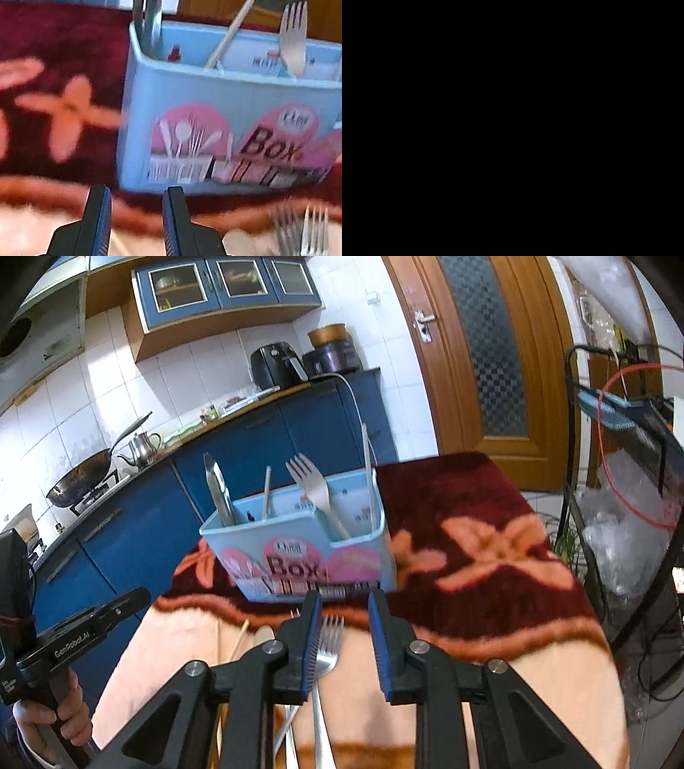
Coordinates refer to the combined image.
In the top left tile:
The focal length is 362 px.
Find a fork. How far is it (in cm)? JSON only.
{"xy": [293, 36], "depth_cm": 26.1}
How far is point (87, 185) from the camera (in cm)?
25.5
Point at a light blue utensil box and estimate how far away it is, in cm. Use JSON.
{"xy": [236, 118], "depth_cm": 22.3}
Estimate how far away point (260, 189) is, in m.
0.270
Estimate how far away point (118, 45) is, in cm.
42.8
